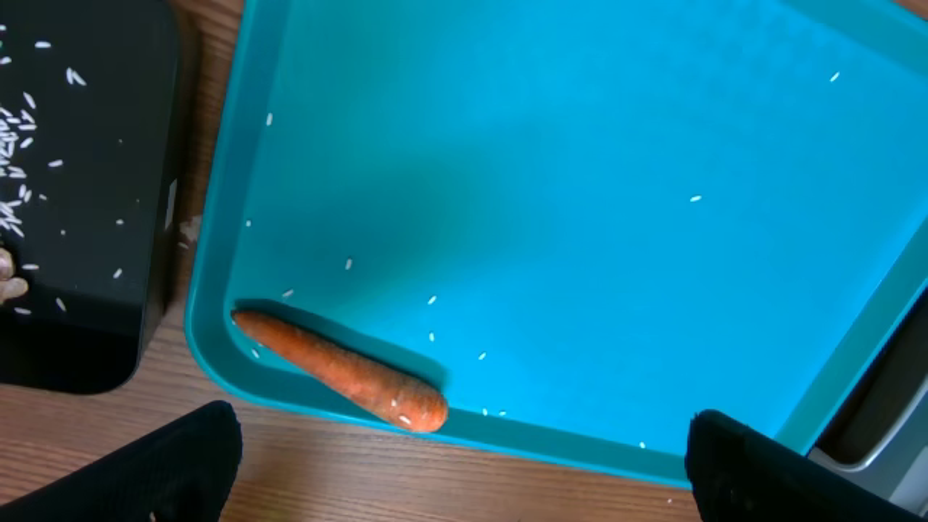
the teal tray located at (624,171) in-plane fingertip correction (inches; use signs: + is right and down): 3.4, -0.2
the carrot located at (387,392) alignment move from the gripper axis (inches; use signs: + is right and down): -1.6, 4.1
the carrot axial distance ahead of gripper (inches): 5.1
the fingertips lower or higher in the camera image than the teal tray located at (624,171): lower
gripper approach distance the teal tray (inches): 7.0
